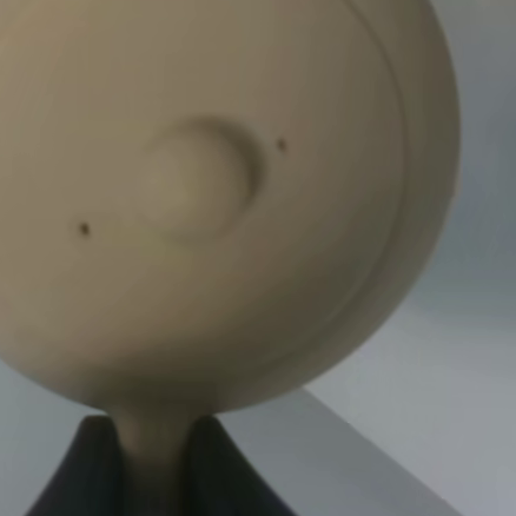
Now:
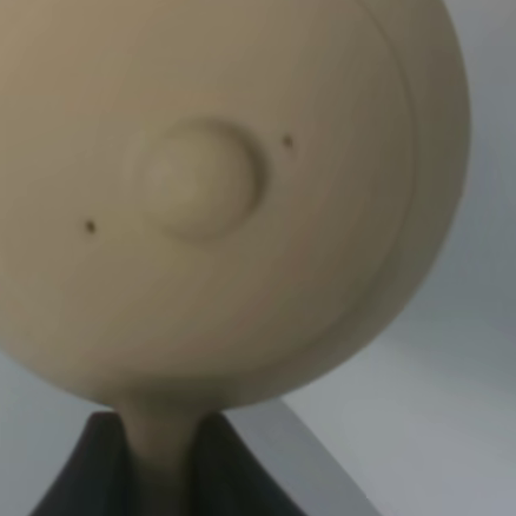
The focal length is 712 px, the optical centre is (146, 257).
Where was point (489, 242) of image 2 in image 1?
[488, 218]
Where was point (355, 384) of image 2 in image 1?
[391, 374]
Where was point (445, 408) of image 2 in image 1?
[487, 389]
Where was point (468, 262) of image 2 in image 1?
[471, 241]
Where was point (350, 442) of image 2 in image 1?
[402, 430]
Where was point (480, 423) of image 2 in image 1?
out of view
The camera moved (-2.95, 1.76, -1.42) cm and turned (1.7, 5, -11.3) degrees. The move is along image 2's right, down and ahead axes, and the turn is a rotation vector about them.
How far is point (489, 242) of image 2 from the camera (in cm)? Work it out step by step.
In image 1: (488, 218)
Lens distortion: small
Corrected for the turn = (488, 218) rotated by (-1.7, -5, 11.3) degrees = (414, 299)
Disparity in x = 414 - 489 = -75 px
Pixels from centre = 414 - 146 = 268 px
Depth = (focal length * move right - pixels from centre * move ahead) / disparity = (712 * (-2.95) - 268 * (-1.42)) / (-75) = (-2100.4 - (-380.56)) / (-75) = -1719.84 / (-75) = 22.9 cm
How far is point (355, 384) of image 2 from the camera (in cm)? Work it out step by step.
In image 1: (391, 374)
Lens distortion: small
Corrected for the turn = (391, 374) rotated by (-1.7, -5, 11.3) degrees = (296, 432)
Disparity in x = 296 - 355 = -59 px
Pixels from centre = 296 - 146 = 150 px
Depth = (focal length * move right - pixels from centre * move ahead) / disparity = (712 * (-2.95) - 150 * (-1.42)) / (-59) = (-2100.4 - (-213)) / (-59) = -1887.4 / (-59) = 32.0 cm
